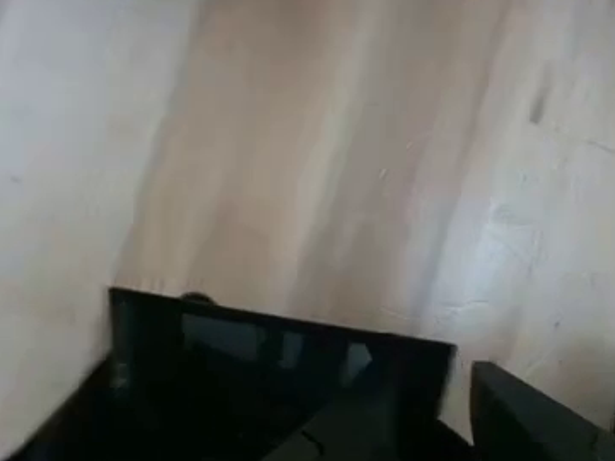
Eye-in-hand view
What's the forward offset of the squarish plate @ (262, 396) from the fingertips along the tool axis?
1.6 cm
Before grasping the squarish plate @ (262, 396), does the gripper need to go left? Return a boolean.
true
